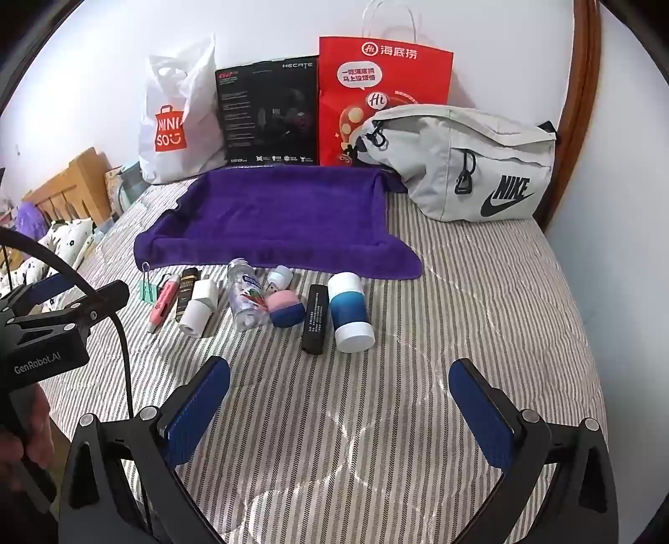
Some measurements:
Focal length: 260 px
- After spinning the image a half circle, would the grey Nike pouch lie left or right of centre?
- Left
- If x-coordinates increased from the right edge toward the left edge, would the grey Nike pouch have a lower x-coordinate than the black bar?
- Yes
